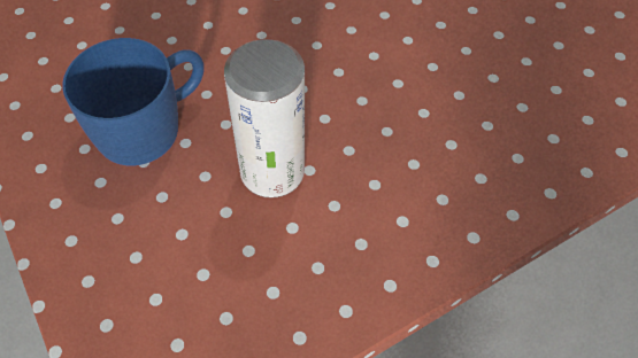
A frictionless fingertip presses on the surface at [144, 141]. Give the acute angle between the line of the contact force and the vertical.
about 86°
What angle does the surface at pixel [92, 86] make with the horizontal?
about 86°
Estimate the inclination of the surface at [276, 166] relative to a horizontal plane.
about 90°
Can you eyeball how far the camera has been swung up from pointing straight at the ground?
about 31°
